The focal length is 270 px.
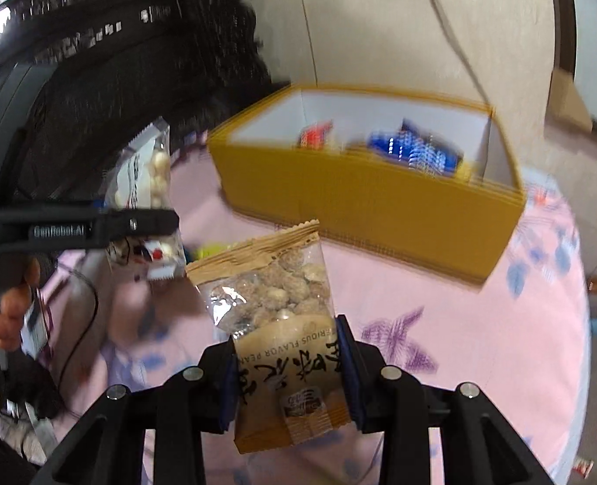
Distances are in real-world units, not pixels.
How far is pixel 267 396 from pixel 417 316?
0.185 meters

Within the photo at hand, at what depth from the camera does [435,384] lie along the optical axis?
18.1 centimetres

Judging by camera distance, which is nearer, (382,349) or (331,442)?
(331,442)

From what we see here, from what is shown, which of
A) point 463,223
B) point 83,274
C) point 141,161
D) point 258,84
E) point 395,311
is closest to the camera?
point 141,161

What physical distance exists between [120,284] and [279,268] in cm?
30.5

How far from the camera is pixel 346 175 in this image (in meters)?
0.223

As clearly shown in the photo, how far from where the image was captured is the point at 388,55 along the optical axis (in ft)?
1.279

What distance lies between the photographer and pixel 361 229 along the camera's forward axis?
10.33 inches

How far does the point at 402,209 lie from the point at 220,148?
0.200 meters

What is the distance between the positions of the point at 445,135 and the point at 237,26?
0.432 m

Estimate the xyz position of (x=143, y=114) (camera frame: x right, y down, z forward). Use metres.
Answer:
(-0.287, -0.243, 0.402)

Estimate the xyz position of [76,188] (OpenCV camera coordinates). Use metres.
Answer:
(-0.366, -0.094, 0.327)

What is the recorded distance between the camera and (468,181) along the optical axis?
167 millimetres

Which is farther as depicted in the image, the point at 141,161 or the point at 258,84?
the point at 258,84

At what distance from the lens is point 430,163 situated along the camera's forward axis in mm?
245

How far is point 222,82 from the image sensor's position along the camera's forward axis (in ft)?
1.694

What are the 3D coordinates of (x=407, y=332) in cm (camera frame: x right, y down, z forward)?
(9.9, 8.0, 22.0)

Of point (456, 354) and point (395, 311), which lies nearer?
point (456, 354)

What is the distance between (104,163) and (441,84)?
2.015 ft

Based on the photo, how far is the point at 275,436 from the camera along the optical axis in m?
0.088

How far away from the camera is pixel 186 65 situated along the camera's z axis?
0.438m

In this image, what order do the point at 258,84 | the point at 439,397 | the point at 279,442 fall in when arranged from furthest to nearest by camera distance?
the point at 258,84 → the point at 279,442 → the point at 439,397

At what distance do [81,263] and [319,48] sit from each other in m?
0.608
